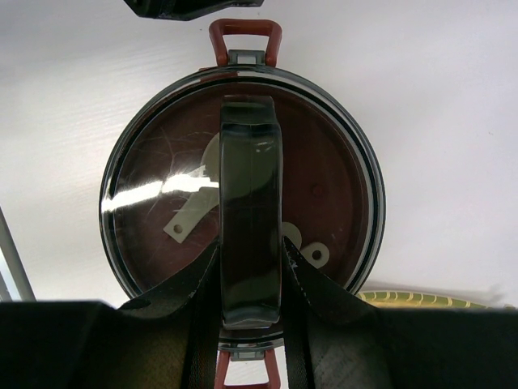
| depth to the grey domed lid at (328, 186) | 0.17 m |
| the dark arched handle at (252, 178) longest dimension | 0.09 m |
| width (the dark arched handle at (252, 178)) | 0.02 m |
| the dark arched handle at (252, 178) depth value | 0.11 m |
